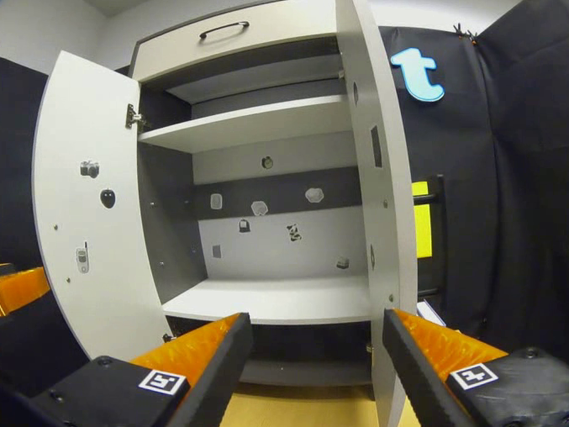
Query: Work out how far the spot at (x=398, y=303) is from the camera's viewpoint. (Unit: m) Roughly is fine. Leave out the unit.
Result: 0.18
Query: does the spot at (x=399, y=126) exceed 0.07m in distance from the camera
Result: Yes.
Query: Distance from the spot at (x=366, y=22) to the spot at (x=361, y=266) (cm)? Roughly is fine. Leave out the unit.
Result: 68
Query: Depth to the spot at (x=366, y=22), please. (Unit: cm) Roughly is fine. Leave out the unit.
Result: 17
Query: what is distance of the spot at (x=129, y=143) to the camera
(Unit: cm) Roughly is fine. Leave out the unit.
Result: 52
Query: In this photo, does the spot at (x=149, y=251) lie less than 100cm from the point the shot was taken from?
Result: Yes.
